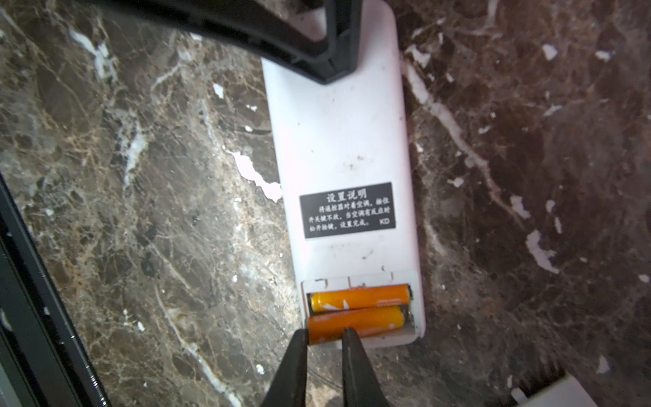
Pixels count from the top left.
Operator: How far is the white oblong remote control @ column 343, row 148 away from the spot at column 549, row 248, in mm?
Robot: Approximately 102 mm
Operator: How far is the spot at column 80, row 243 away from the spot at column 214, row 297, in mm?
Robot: Approximately 83 mm
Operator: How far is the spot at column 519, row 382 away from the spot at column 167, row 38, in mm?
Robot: Approximately 232 mm
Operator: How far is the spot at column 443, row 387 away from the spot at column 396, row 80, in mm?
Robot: Approximately 136 mm
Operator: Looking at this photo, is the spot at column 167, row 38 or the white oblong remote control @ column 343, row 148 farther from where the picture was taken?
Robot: The spot at column 167, row 38
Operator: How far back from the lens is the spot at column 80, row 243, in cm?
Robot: Approximately 12.8 cm
